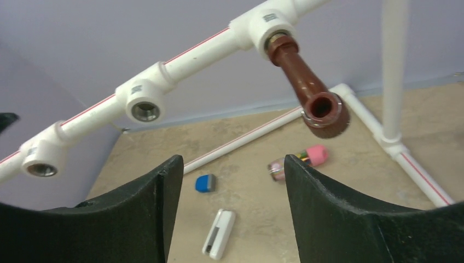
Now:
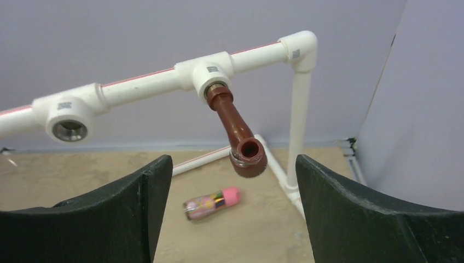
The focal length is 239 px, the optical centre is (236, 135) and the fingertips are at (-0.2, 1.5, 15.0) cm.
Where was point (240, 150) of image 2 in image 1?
[309, 110]
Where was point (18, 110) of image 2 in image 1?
[107, 100]
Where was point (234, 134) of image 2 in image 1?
[302, 91]
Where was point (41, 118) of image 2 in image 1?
[123, 104]
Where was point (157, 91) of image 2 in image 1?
[216, 57]
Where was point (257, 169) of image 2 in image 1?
[337, 127]
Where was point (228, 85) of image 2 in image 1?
[291, 32]
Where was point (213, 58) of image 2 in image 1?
[269, 4]
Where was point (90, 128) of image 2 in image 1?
[161, 107]
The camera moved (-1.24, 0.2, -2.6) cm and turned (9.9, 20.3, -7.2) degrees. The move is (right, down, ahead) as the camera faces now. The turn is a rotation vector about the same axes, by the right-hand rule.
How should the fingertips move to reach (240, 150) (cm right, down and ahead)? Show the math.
Same point in image 1: (309, 110)
Lens distortion: small
Without the rotation = (309, 110) rotated by (-9.9, -20.3, 7.2) degrees = (222, 156)
Shift in x = 222 - 240 = -18 px
Pixels from centre = 222 - 236 = -14 px
Depth = (focal length · move right - pixels from centre · move ahead) / shift = (239 · (-1.24) - (-14) · (-2.6)) / (-18) = (-296.36 - 36.4) / (-18) = -332.76 / (-18) = 18.5 cm
Right of the camera = (x - centre x) · depth / focal length = (240 - 236) · 18.5 / 239 = 0.3 cm
Down from the camera = (y - centre y) · depth / focal length = (150 - 135) · 18.5 / 239 = 1.2 cm
Offset = (right, down, depth) - fingertips = (0.3, 1.2, 18.5) - (-0.2, 1.5, 15.0) = (0.5, -0.3, 3.5) cm
Between the fingers? no
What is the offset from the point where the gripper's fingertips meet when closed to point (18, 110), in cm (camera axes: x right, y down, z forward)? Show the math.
Same point in image 1: (107, 100)
Lens distortion: small
Without the rotation = (107, 100) rotated by (-9.9, -20.3, 7.2) degrees = (-25, 110)
Shift in x = -25 - 18 = -43 px
Pixels from centre = -25 - 236 = -261 px
Depth = (focal length · move right - pixels from centre · move ahead) / shift = (239 · (-1.24) - (-261) · (-2.6)) / (-43) = (-296.36 - 678.6) / (-43) = -974.96 / (-43) = 22.7 cm
Right of the camera ≈ -21.1 cm
Down from the camera ≈ -2.4 cm
Offset = (right, down, depth) - fingertips = (-21.1, -2.4, 22.7) - (-0.2, 1.5, 15.0) = (-20.9, -3.9, 7.7) cm
Between the fingers? no
